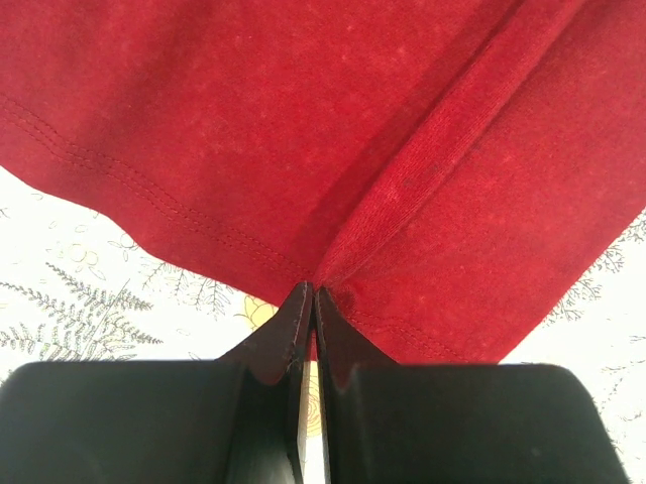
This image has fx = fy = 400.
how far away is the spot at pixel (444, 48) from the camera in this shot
137 millimeters

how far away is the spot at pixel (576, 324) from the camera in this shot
176 millimeters

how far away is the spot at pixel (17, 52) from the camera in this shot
140 millimeters

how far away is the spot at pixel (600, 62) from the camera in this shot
137 millimeters

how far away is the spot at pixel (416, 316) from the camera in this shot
173 millimeters

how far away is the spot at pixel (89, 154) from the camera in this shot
152 millimeters

